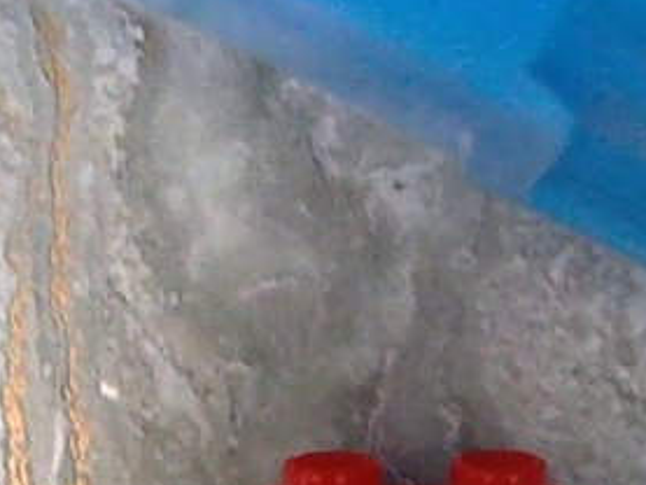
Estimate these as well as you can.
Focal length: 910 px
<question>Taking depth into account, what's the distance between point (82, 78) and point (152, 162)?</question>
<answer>I get 11mm.</answer>
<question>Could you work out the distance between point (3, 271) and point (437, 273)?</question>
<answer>They're about 45mm apart.</answer>
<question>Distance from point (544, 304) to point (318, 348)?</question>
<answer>Around 24mm, point to point.</answer>
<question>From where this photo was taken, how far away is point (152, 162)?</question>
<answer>Around 96mm.</answer>
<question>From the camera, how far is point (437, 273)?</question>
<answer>Around 95mm.</answer>
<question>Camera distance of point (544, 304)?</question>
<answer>94mm from the camera.</answer>
